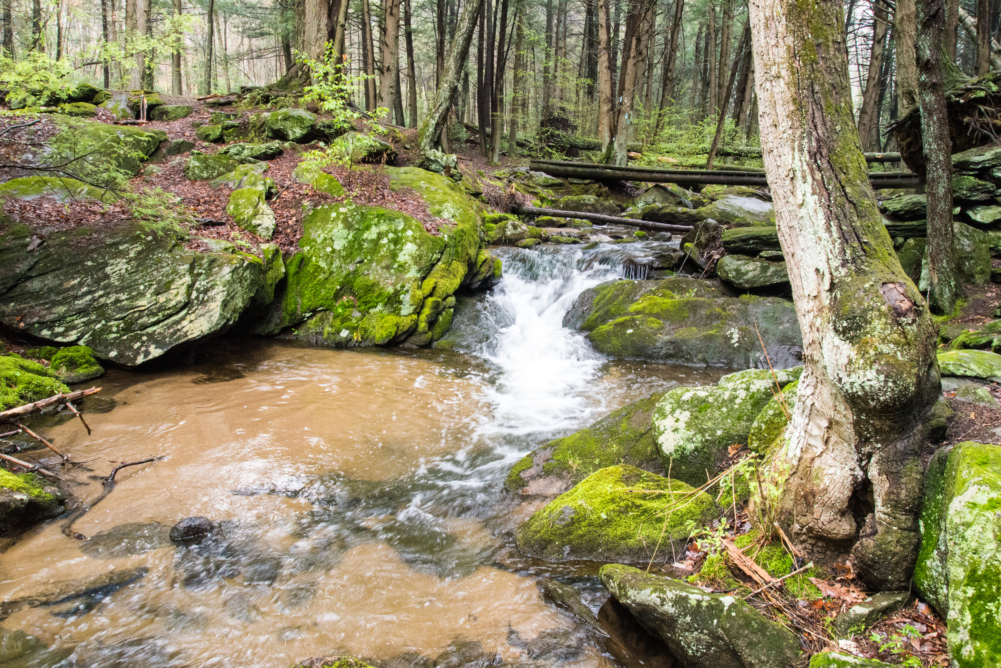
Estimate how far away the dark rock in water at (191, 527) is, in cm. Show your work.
Edges: (169, 533), (213, 525)
True size ≈ 35.6 cm
Size in pixels = √((213 - 169)² + (533 - 525)²) = 45 px
Focal length ≈ 490 px
Depth = focal length · true size / size in pixels = 490 · 35.6 / 45 = 387.6 cm
